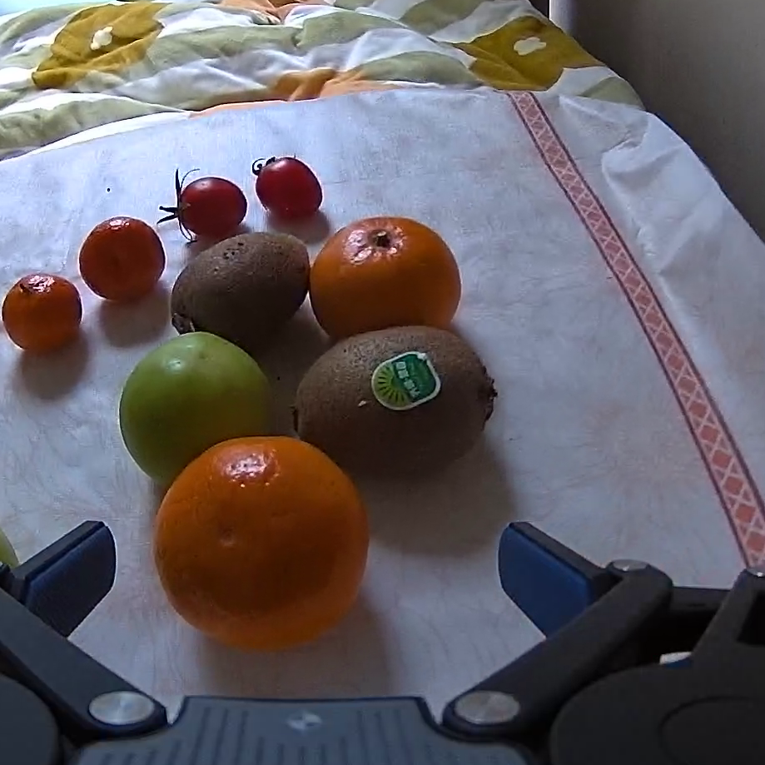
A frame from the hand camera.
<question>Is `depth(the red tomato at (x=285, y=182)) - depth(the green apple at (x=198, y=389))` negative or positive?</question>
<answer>positive</answer>
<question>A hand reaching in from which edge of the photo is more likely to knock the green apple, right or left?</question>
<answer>left</answer>
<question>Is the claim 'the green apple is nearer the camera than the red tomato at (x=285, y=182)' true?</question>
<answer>yes</answer>
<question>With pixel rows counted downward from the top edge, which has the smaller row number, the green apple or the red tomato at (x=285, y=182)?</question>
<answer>the red tomato</answer>
